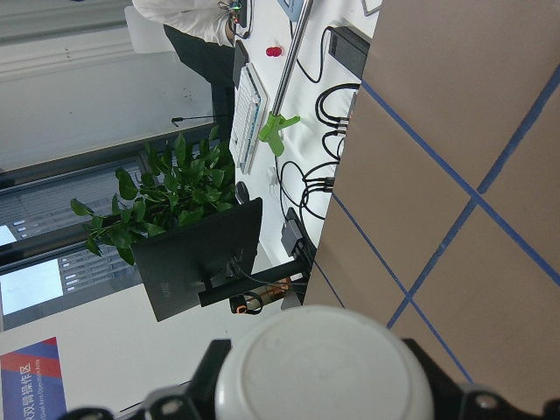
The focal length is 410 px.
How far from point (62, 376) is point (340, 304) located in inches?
80.20

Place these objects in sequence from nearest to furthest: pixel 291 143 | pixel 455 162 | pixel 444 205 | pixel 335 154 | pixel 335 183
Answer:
pixel 455 162 < pixel 444 205 < pixel 335 183 < pixel 335 154 < pixel 291 143

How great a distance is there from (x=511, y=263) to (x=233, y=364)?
41.7 cm

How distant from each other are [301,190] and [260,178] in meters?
0.318

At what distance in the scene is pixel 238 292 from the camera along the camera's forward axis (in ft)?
3.677

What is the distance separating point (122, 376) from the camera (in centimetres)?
226.1

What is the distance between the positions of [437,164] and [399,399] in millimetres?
434

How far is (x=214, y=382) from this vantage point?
0.400ft

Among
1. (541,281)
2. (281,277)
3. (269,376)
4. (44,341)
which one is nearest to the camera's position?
(269,376)

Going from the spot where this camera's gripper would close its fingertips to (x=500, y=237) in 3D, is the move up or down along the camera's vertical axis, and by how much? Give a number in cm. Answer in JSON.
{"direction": "up", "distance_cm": 2.7}

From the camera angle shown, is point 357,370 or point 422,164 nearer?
point 357,370

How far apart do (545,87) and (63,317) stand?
2754 millimetres

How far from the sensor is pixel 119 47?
3.266 metres

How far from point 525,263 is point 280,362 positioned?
15.64 inches

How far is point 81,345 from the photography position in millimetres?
2369

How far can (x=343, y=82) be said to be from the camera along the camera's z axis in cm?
76.0

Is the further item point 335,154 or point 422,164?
point 335,154

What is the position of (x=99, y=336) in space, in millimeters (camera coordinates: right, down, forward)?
(-1082, 750, 2410)

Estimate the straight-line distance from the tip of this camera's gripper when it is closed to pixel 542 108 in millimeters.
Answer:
334

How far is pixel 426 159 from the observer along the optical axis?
51.5cm

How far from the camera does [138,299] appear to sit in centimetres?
258.4

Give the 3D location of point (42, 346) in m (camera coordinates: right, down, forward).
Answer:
(-1.391, 0.791, 2.355)

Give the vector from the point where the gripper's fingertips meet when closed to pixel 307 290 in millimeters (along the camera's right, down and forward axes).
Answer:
(55, 154, 903)

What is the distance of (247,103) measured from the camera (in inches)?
47.04

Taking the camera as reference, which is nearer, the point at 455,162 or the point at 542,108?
the point at 542,108

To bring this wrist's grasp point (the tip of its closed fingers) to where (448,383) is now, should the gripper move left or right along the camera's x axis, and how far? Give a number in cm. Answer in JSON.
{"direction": "right", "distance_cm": 3.7}

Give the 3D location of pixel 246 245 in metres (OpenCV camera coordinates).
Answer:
(-0.096, 0.095, 1.096)
